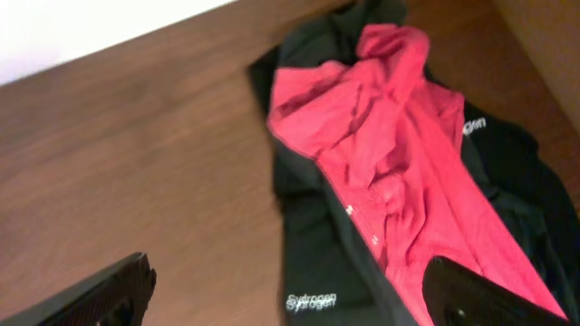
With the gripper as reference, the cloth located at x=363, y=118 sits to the right.
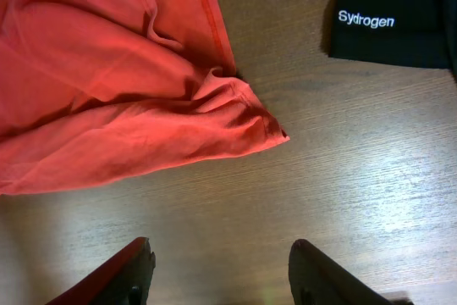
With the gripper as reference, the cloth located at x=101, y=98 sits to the left.
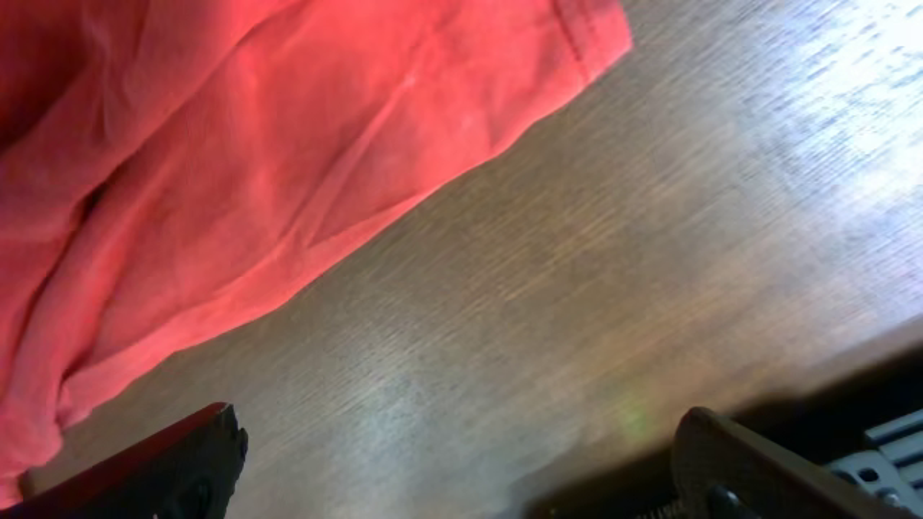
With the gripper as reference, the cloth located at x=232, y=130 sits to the left.
